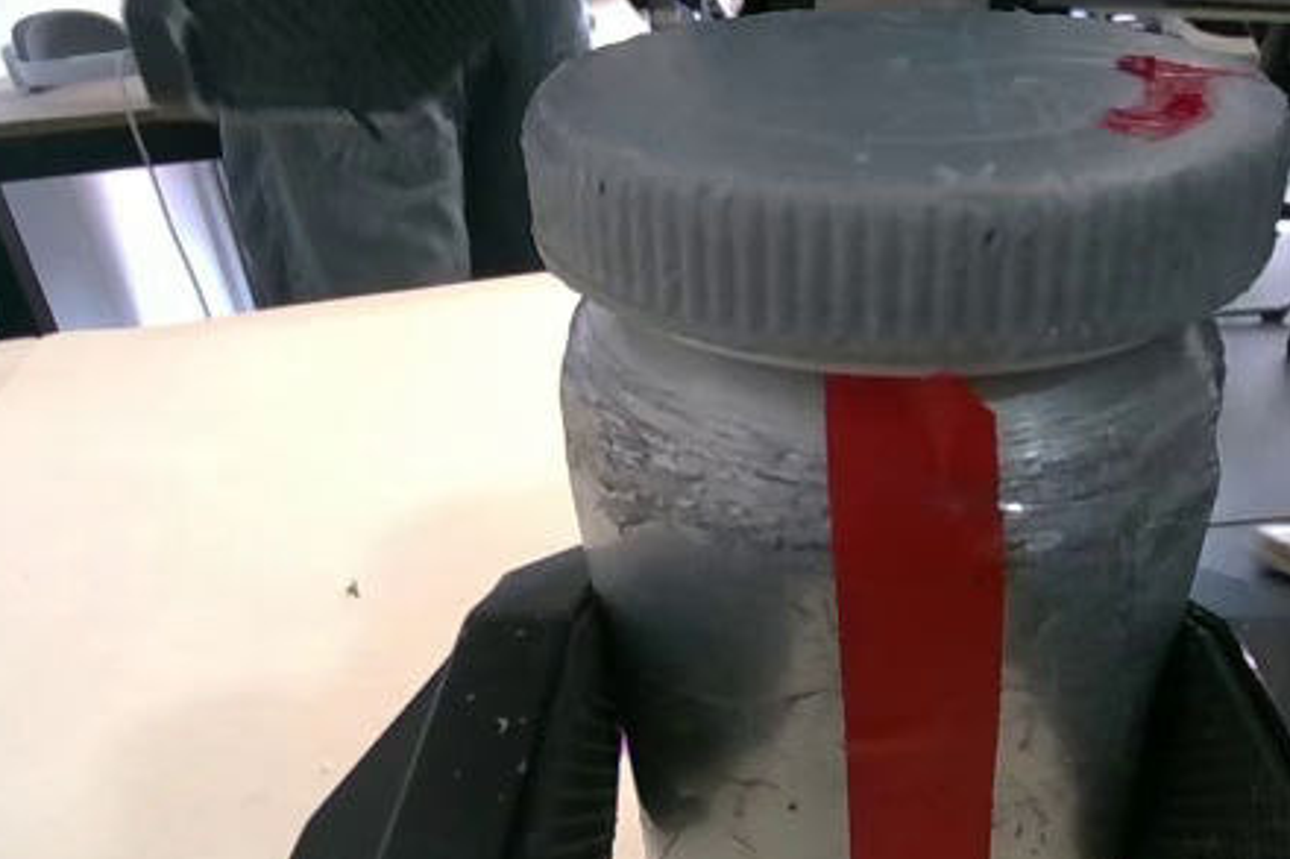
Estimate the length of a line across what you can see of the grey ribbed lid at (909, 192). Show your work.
Physical span ≈ 4.2 cm
Opposite edges: (532, 192), (1279, 192)
Span in pixels = 1279 − 532 = 747 px
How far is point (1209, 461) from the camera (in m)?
0.07
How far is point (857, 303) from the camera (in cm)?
5.8
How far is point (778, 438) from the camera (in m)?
0.06
